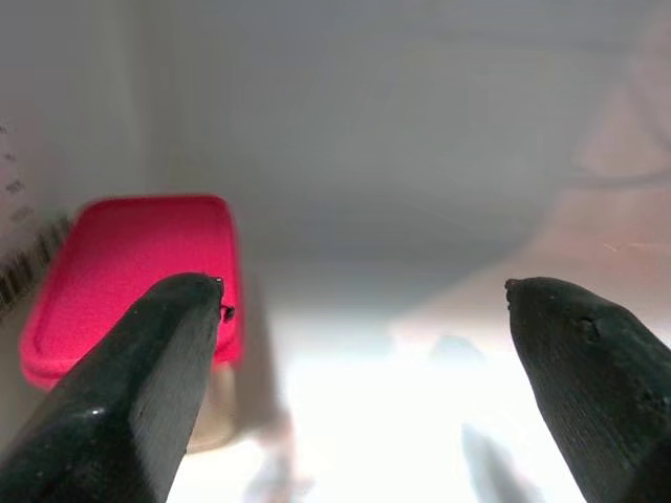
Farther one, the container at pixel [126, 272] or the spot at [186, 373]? The container at pixel [126, 272].
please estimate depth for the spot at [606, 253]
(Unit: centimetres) 28.2 centimetres.
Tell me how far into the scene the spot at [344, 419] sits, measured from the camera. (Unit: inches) 7.1 inches.
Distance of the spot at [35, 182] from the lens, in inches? 6.9 inches.
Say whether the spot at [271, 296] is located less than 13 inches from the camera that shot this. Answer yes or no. Yes.
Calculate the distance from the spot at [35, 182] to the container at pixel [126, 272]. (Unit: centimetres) 7.2 centimetres.
